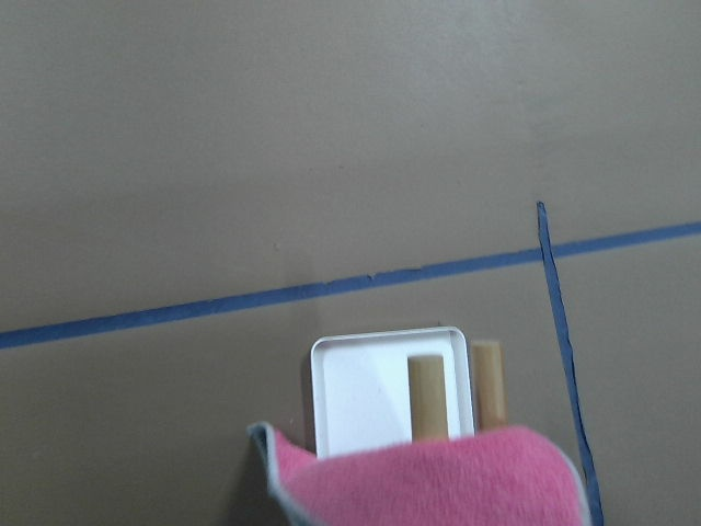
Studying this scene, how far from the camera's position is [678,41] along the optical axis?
0.42 metres

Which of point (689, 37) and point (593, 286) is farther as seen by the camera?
point (689, 37)

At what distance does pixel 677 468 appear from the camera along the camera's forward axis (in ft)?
1.25

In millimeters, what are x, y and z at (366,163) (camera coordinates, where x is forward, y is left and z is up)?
(361, -11, 72)

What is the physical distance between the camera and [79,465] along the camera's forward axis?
310 mm

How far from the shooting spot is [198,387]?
32.7 cm

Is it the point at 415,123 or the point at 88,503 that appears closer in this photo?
the point at 88,503

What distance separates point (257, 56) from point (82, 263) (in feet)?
0.59

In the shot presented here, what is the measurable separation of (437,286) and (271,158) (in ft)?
0.48

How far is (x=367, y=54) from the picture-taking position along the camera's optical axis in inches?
14.52

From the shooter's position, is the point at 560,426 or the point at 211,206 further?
the point at 560,426

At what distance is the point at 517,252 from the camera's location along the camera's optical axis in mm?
374

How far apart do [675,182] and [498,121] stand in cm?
15.4

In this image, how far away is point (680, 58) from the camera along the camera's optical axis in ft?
1.37

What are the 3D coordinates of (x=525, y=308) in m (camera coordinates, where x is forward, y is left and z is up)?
(0.371, -0.127, -0.031)

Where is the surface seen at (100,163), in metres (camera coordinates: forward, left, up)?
(0.329, 0.162, 0.066)

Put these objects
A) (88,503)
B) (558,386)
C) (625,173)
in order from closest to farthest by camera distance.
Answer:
(88,503) → (558,386) → (625,173)

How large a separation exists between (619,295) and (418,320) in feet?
0.52

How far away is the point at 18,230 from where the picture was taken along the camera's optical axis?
316mm

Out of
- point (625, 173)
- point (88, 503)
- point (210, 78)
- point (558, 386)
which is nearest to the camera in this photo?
point (88, 503)

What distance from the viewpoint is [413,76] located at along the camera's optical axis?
0.37 m

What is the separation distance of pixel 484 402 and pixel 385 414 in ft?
0.24

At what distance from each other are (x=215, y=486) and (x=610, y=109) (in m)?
0.40
